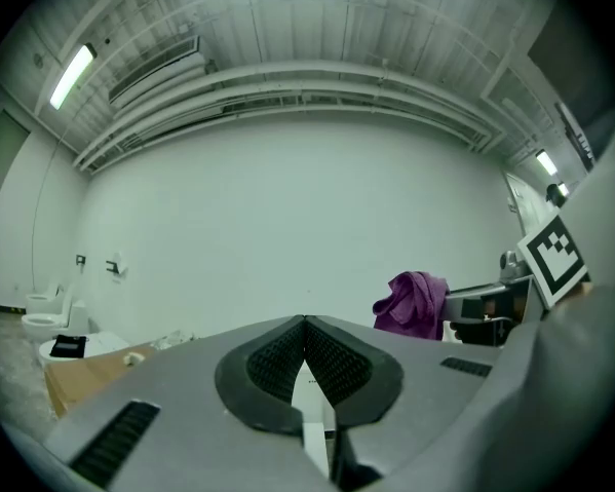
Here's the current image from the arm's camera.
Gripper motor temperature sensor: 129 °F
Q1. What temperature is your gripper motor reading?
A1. My gripper motor is reading 129 °F.

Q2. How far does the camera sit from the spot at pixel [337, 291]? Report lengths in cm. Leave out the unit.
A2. 89.3

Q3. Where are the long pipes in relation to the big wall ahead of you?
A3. Along the top of the wall, under the ceiling

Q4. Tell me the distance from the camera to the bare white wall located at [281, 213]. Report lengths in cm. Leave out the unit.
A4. 100.7

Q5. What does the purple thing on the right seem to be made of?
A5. It seems to be made of soft fabric.

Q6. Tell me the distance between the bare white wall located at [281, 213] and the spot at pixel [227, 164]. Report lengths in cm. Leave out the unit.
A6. 68.7

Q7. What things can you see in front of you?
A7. I can see my gripper, a purple cloth, a black-and-white square marker, some toilets, a white wall, ceiling pipes and lights.

